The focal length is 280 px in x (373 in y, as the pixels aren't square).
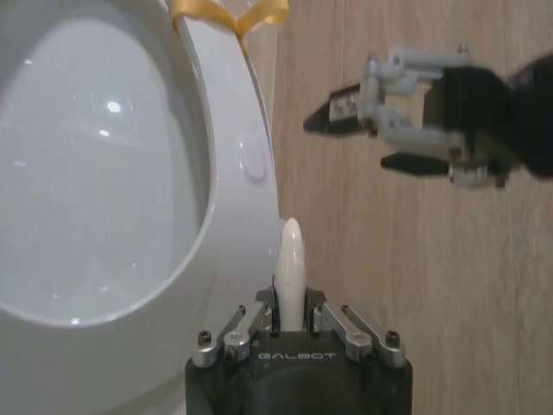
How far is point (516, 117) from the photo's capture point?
14.5 cm

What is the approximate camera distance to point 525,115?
14.2 centimetres

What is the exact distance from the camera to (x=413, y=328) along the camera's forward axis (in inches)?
19.84

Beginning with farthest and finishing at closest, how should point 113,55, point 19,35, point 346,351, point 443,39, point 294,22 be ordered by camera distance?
point 294,22 > point 443,39 > point 113,55 > point 19,35 > point 346,351

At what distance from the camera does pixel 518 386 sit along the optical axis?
387 millimetres

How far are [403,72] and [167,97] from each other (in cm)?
29.3

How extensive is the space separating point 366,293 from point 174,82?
18.17 inches

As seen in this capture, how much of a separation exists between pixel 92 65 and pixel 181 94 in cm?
9.4

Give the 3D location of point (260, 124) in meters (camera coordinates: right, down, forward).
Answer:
(-0.021, -0.082, 0.344)

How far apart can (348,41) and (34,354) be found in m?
0.724

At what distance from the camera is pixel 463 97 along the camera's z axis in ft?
0.468

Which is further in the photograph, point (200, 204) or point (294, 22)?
point (294, 22)

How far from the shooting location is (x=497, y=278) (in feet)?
1.372

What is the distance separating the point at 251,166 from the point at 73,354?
0.198 m

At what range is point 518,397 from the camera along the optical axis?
0.386m

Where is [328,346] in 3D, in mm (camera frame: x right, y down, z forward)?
(22, 43, 122)

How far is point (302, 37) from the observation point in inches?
32.58

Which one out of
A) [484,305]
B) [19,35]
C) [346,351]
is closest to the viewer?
[346,351]

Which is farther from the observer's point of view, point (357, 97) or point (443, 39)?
point (443, 39)

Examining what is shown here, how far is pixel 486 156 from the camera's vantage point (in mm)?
157

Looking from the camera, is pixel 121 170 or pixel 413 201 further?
pixel 413 201

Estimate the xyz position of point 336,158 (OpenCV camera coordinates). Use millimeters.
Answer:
(143, -99, 683)

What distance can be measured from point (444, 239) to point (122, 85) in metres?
0.513
